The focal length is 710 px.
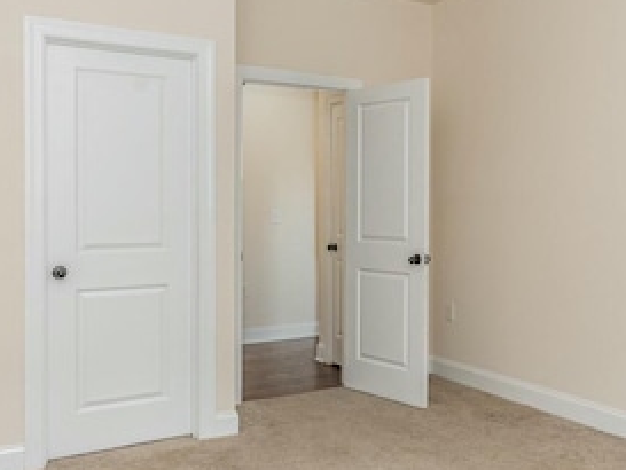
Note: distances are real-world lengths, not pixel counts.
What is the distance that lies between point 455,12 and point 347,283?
211 cm

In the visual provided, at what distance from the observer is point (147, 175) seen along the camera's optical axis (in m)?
3.97

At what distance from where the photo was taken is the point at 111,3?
378 cm

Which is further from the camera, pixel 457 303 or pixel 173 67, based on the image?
pixel 457 303

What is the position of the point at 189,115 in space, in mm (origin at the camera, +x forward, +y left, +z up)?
(4009, 637, 650)

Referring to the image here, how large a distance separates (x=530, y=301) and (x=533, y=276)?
16 centimetres

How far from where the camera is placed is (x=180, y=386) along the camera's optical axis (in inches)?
161

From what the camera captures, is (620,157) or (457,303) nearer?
(620,157)

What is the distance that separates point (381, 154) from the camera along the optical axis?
474 cm

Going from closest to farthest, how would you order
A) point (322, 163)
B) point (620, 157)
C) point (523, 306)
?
point (620, 157) → point (523, 306) → point (322, 163)

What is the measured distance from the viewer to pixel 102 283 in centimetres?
390

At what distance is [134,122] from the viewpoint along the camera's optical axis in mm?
3920

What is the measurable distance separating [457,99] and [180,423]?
110 inches

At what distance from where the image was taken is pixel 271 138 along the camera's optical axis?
6.80 meters

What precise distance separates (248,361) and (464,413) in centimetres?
225

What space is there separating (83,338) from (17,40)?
147cm

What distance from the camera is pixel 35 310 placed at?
3.71 m

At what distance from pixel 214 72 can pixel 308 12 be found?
1.22 m

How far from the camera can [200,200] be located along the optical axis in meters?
4.03

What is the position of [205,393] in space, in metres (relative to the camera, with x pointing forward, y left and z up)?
(4.03, 0.54, -0.84)

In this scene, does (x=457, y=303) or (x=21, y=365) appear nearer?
(x=21, y=365)

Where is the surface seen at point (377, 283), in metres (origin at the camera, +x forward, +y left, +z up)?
(4.80, -0.45, -0.32)

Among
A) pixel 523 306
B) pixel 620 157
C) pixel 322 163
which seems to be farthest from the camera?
pixel 322 163
